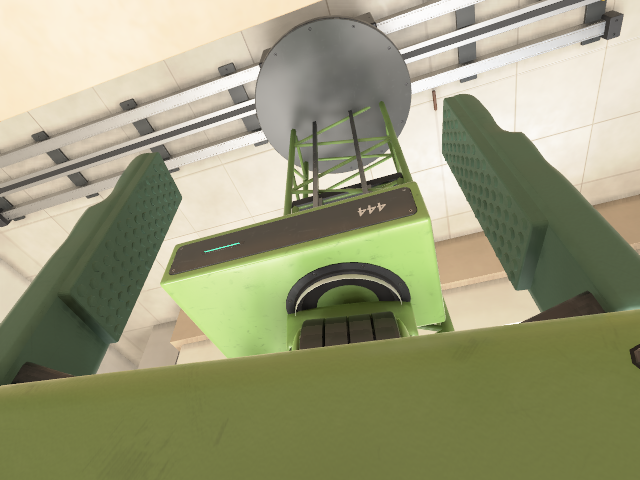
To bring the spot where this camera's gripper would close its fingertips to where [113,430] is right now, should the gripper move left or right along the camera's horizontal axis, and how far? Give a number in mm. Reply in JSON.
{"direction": "left", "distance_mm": 19}

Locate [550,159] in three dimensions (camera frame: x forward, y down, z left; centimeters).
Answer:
(161.7, -34.8, -99.7)

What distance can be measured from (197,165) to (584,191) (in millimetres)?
1760

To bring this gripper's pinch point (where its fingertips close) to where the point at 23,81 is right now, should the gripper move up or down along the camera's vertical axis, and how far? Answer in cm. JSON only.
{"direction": "up", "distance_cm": 19.8}

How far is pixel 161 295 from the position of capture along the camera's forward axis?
2.170 meters

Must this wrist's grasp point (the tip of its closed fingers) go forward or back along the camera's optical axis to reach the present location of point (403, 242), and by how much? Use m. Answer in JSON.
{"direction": "forward", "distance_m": 0.303}

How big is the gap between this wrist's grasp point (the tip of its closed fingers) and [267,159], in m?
1.498

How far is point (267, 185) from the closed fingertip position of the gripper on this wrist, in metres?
1.568

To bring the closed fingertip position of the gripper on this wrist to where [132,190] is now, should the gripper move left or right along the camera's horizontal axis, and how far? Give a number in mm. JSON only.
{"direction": "left", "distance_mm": 54}

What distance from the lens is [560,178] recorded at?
0.085 meters

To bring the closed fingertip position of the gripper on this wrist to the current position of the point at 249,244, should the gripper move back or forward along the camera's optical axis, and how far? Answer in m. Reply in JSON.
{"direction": "forward", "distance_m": 0.344}

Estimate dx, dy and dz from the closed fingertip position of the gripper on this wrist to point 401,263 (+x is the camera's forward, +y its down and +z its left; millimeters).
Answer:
(327, 63, -109)

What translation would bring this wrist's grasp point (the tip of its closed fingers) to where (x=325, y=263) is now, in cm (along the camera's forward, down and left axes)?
(32.4, 6.3, -1.4)

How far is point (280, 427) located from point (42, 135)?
1.868 m

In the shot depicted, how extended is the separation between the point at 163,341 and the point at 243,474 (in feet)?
8.034

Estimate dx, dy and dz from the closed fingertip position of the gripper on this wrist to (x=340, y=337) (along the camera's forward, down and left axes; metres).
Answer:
(0.263, 0.139, -0.029)

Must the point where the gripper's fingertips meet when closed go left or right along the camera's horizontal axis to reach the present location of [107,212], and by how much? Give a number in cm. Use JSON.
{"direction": "left", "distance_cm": 5.7}

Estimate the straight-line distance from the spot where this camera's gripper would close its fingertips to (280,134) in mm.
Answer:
1148

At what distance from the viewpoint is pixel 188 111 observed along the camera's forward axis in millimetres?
1446

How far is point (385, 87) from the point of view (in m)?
1.143
